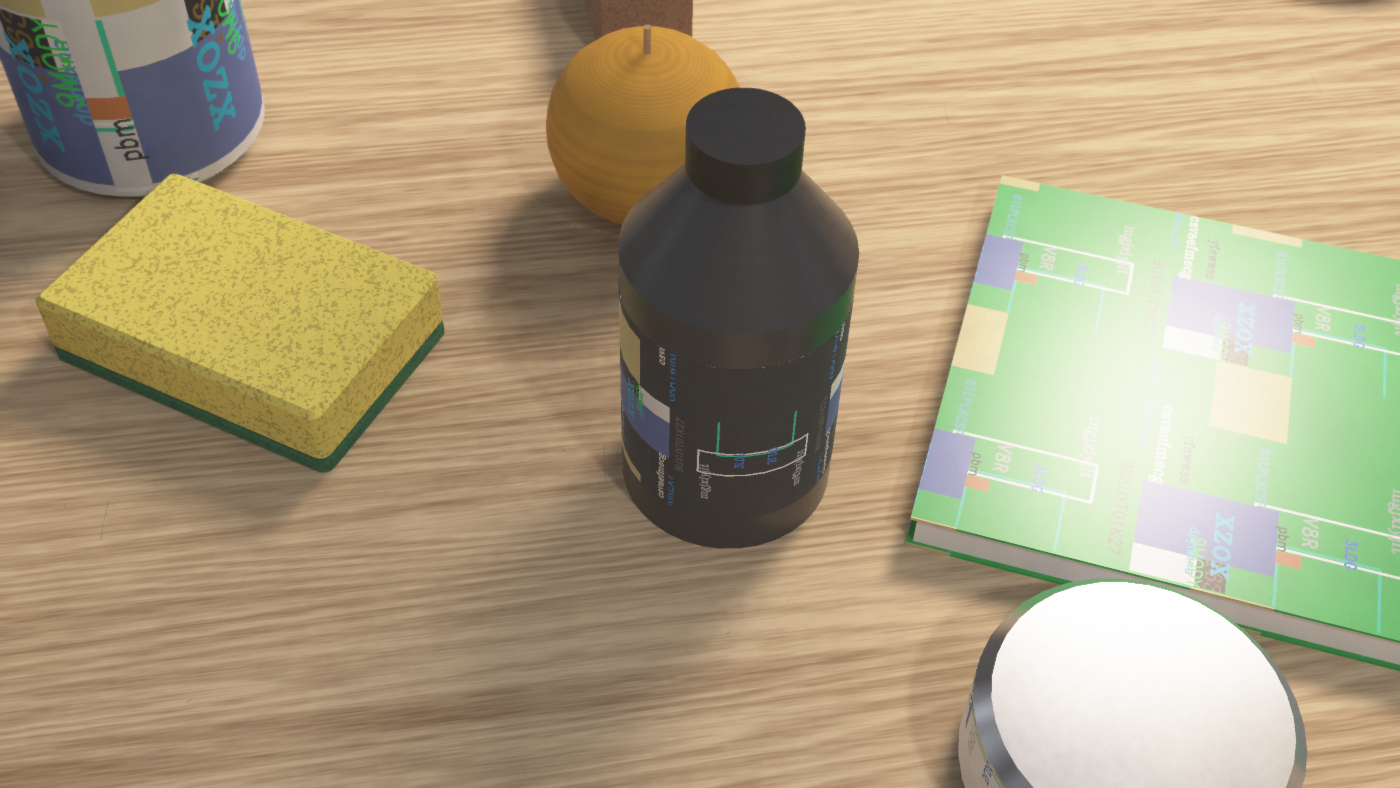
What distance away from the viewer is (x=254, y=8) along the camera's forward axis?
2.128 feet

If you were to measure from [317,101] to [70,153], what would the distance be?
0.317ft

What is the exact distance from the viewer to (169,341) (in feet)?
1.61

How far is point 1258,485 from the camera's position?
0.48m

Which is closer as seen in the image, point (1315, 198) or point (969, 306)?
point (969, 306)

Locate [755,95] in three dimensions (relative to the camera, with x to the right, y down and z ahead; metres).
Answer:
(0.014, -0.076, 0.404)

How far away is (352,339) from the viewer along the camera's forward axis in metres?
0.49

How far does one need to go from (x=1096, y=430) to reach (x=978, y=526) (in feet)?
0.18

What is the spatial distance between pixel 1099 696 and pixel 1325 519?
11.4 cm

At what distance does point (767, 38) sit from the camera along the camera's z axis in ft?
2.11

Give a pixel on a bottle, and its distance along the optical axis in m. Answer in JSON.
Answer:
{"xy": [733, 329], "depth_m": 0.406}

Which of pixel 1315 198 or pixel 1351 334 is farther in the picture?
pixel 1315 198

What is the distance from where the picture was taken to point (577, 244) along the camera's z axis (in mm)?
563

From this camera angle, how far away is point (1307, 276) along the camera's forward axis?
21.31 inches

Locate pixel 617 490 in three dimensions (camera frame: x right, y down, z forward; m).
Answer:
(-0.026, 0.030, 0.492)

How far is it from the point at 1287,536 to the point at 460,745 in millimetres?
247

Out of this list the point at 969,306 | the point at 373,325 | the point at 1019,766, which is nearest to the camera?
the point at 1019,766

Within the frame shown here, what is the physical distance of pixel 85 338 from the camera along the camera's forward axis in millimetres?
501
